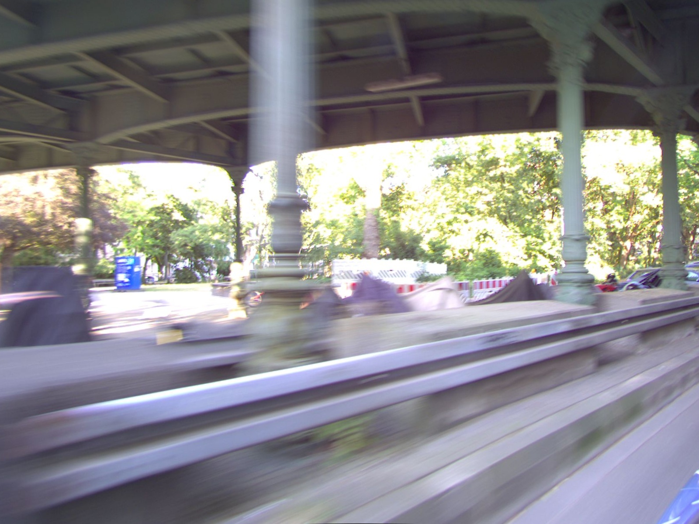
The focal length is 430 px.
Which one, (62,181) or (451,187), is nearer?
(451,187)

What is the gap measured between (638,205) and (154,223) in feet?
159

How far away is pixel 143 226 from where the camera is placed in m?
56.5

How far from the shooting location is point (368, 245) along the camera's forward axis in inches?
774

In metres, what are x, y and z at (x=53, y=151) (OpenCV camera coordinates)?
(-10.69, -3.85, 15.99)

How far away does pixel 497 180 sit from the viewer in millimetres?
27207

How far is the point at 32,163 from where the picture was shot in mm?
16218

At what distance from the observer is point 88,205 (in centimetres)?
1144

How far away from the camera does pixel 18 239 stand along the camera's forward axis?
2986 centimetres

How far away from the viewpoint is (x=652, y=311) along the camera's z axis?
5.51 metres

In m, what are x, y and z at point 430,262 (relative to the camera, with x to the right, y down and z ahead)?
(3.59, 0.00, 18.95)

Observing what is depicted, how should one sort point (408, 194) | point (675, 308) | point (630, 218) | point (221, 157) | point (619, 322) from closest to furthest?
point (619, 322) → point (675, 308) → point (221, 157) → point (630, 218) → point (408, 194)

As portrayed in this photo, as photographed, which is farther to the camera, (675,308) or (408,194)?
(408,194)

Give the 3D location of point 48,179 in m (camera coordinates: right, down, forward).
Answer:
(-17.08, -4.52, 25.12)

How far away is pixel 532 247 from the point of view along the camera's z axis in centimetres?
2621

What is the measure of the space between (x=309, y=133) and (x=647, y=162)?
78.8 feet

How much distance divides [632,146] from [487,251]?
1045 centimetres

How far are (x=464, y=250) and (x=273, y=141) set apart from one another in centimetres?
2216

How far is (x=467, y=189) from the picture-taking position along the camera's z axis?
2527cm

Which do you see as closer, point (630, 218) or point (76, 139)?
point (76, 139)

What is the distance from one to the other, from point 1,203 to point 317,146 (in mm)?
28422

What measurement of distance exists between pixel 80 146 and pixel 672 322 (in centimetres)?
1319

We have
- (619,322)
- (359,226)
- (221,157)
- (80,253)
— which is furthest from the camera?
(359,226)
